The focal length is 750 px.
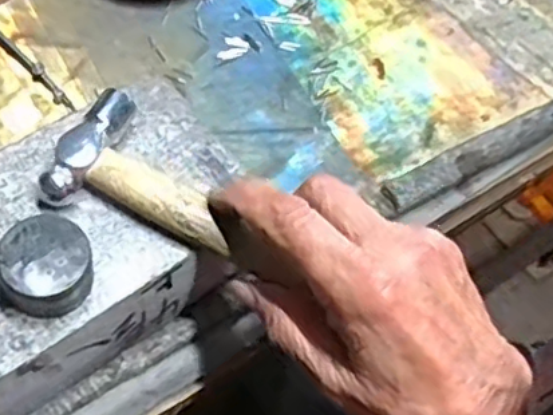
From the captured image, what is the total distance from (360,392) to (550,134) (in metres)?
0.241

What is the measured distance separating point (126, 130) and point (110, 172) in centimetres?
3.6

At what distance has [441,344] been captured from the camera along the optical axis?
271 mm

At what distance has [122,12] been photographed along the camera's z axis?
46.4cm

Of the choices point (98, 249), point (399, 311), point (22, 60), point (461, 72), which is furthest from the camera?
point (461, 72)

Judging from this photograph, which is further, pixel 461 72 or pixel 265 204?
pixel 461 72

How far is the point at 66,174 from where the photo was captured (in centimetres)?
31.2

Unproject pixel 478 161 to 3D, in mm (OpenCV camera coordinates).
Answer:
(106, -25, 434)

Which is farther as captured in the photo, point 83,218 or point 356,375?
point 83,218

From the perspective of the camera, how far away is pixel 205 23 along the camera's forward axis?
47.3 centimetres

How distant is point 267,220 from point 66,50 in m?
0.224

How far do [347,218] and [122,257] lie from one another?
3.75 inches

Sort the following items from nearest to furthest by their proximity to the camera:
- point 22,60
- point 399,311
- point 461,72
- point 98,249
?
1. point 399,311
2. point 98,249
3. point 22,60
4. point 461,72

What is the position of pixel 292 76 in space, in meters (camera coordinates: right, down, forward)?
(0.008, -0.079, 0.460)

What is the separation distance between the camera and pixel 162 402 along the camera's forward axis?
35.9 cm

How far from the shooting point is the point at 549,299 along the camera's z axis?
1082 mm

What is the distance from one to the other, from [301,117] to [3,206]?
0.633 ft

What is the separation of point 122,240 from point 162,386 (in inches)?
3.13

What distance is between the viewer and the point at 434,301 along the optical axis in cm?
27.4

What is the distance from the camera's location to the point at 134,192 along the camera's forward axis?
31.4cm

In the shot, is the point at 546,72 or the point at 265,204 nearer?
the point at 265,204

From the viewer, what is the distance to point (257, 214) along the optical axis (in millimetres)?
286

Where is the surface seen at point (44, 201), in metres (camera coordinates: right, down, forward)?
(-0.101, -0.002, 0.315)
